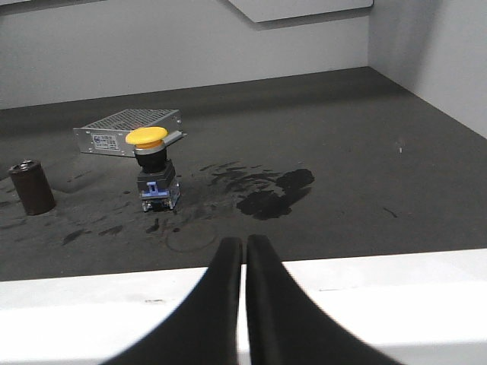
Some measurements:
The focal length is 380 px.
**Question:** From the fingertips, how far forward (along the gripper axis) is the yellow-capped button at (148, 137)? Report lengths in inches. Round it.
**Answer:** It's 9 in.

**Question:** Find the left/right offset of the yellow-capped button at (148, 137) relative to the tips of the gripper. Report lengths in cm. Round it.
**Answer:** It's 8 cm to the left.

